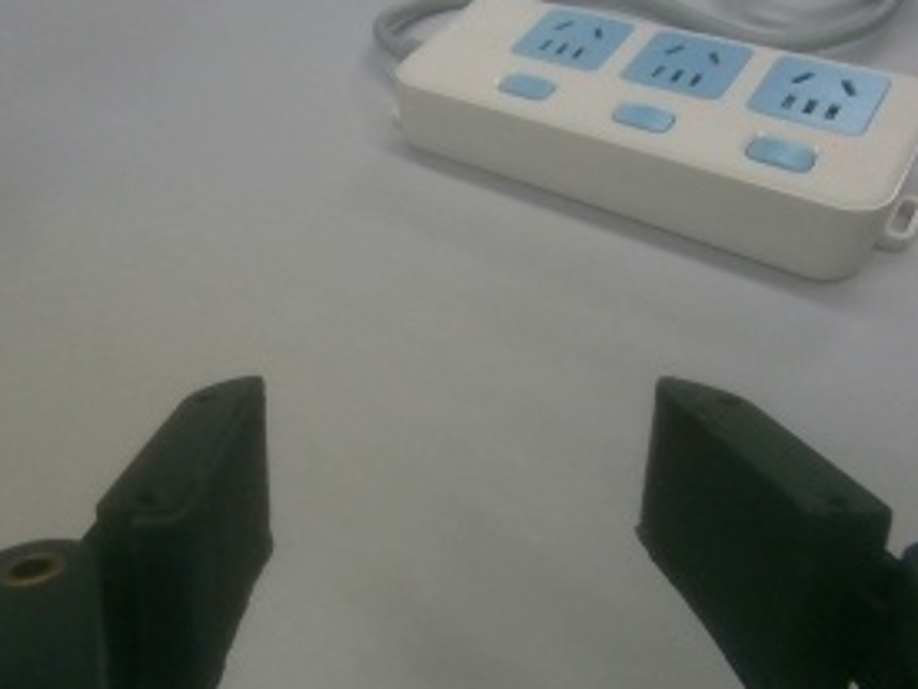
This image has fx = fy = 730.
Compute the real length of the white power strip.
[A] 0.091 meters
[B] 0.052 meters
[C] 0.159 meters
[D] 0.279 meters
[C]
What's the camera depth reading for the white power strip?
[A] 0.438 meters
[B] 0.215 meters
[B]
